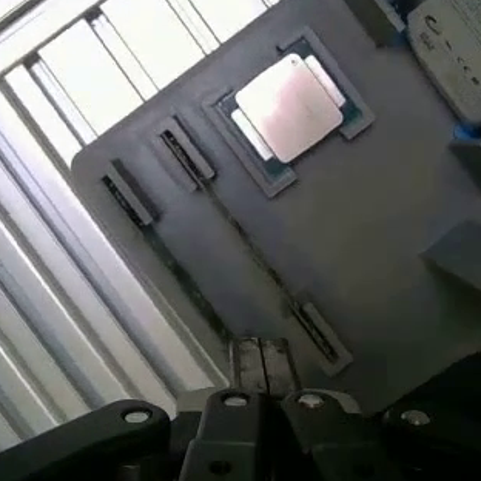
Would a ruler show the square silver processor chip at pixel (292, 110) as wider than 10 centimeters? Answer yes or no.
No
distance camera the square silver processor chip at pixel (292, 110)
In centimeters, please. Use a full sentence.
The square silver processor chip at pixel (292, 110) is at a depth of 29.1 centimeters.
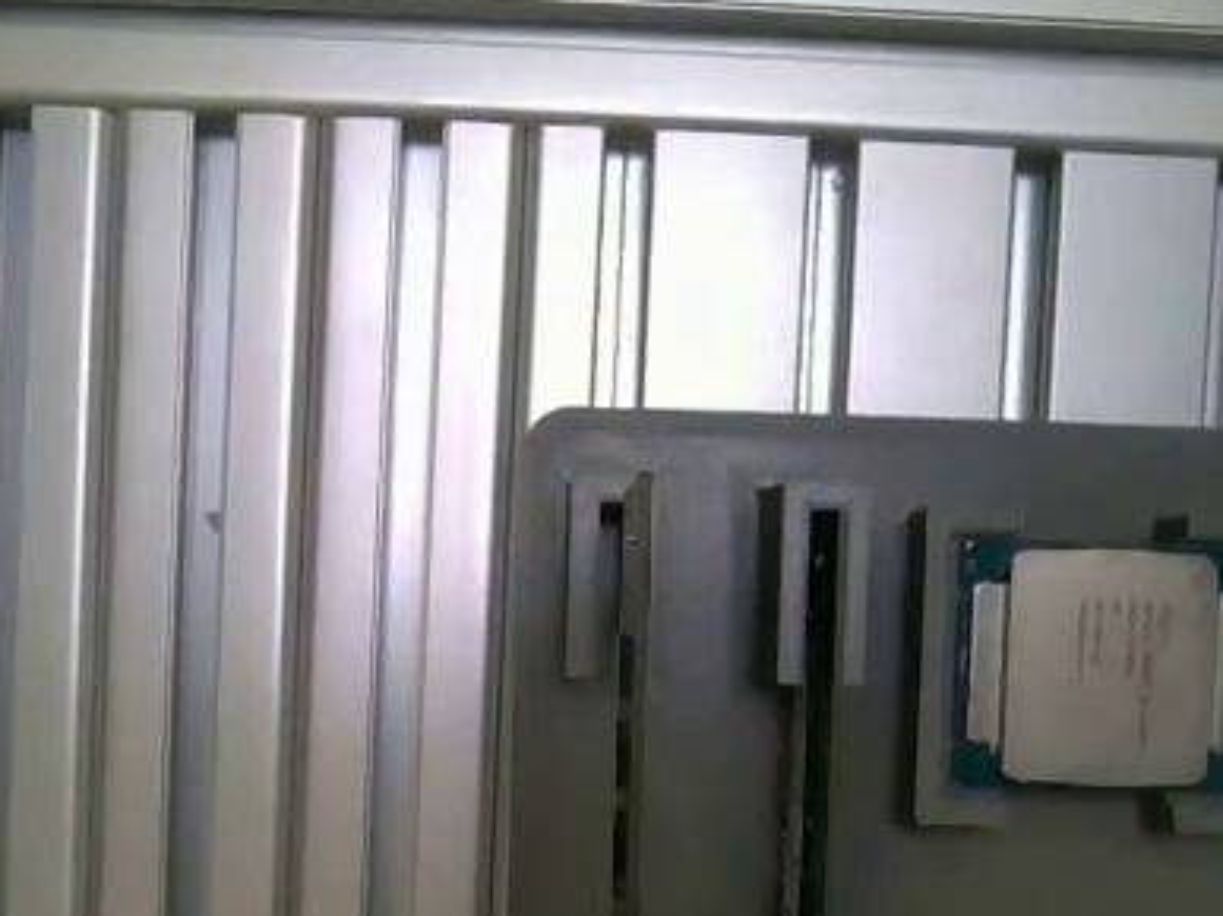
Would a ruler show the square silver processor at pixel (1110, 649) as wider than 7 centimeters? Answer yes or no.
No
distance camera the square silver processor at pixel (1110, 649)
In centimeters, please. Use a full sentence.
The square silver processor at pixel (1110, 649) is at a depth of 22.2 centimeters.
